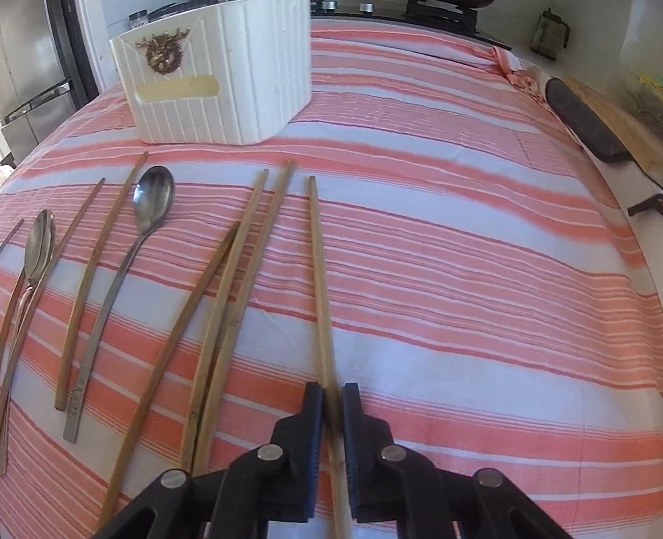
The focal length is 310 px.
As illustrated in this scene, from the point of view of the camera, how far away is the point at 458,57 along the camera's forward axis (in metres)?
0.448

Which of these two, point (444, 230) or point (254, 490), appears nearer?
point (254, 490)

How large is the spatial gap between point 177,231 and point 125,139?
20.8cm

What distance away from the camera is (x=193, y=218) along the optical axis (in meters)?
0.185

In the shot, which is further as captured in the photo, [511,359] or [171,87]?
[171,87]

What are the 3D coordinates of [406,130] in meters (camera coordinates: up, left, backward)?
(0.126, -0.066, -0.255)

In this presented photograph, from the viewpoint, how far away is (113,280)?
15.6 cm

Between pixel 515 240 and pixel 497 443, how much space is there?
0.417 feet

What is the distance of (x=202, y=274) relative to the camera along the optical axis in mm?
160

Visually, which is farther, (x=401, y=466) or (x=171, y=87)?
(x=171, y=87)

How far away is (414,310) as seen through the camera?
0.147 m

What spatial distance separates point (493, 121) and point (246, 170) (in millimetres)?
270

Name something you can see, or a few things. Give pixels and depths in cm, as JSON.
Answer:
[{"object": "white ribbed holder", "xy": [223, 78], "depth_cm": 19.2}, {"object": "long-handled spoon", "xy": [116, 282], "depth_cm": 15.4}, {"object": "coral-and-white striped cloth", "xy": [463, 272], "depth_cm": 16.2}]

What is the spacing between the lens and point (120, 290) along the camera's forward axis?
152 millimetres

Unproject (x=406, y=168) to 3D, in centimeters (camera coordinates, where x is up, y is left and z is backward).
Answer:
(7.5, -5.5, -21.9)

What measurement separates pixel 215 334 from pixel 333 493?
8.7cm

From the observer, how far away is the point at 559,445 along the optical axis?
101mm

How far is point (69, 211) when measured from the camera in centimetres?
20.4
